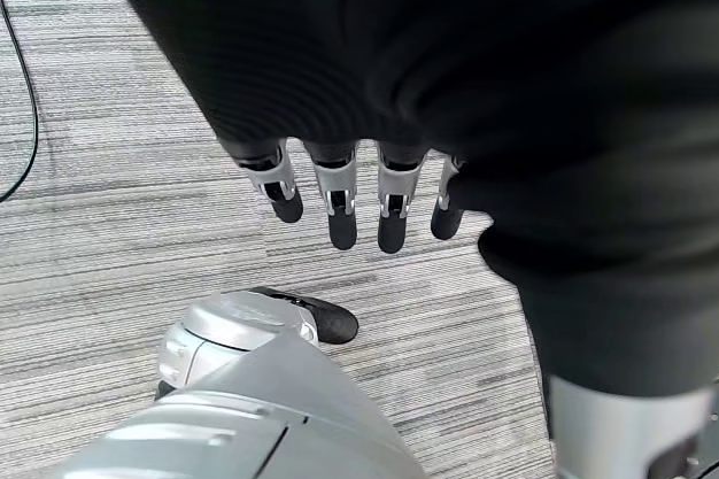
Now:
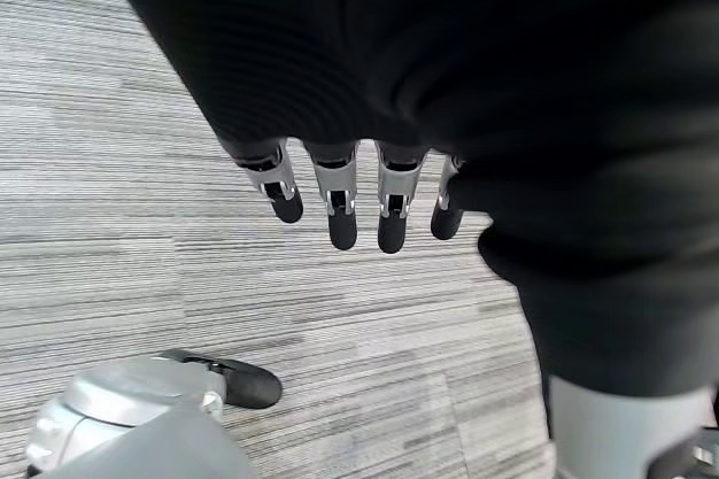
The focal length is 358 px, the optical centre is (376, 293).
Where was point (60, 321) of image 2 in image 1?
[162, 260]
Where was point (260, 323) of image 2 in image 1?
[334, 262]
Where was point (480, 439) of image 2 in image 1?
hidden
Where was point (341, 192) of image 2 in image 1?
on the gripper
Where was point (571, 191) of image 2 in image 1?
on the gripper
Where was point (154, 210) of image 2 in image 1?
hidden
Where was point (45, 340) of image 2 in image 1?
[150, 279]
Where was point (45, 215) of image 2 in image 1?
[137, 160]
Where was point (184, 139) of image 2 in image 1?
hidden
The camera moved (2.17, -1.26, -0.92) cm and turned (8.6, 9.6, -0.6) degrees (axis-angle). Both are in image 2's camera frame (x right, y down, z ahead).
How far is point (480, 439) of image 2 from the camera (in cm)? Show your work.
In image 1: hidden, so can't triangulate
Estimated depth ≈ 68.3 cm
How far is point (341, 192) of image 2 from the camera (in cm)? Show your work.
In image 1: it moves with the camera, so can't triangulate
Estimated depth ≈ 14.5 cm
